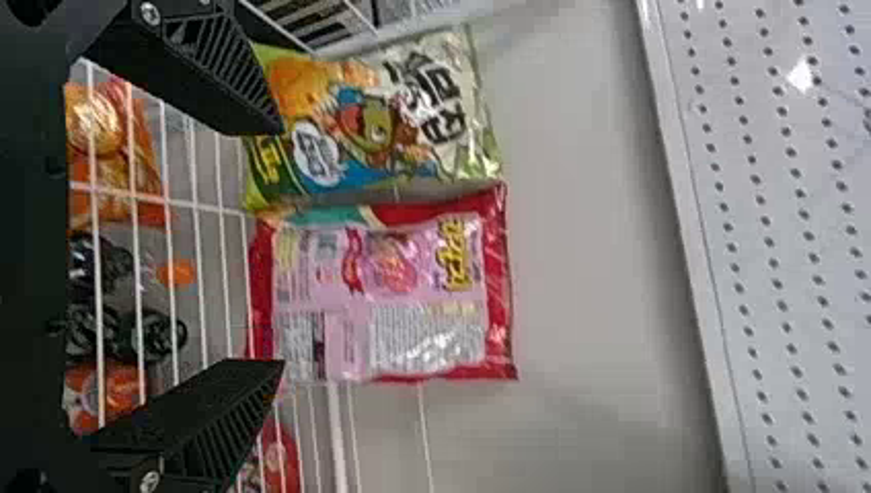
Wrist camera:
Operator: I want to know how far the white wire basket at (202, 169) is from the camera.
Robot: About 20.7 inches
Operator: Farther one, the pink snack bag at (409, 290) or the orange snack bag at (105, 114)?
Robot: The orange snack bag
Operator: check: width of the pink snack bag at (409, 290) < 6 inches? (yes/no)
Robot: No
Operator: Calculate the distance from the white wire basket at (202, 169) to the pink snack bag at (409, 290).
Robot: About 12.9 inches
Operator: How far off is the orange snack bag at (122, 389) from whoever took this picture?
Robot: About 15.6 inches
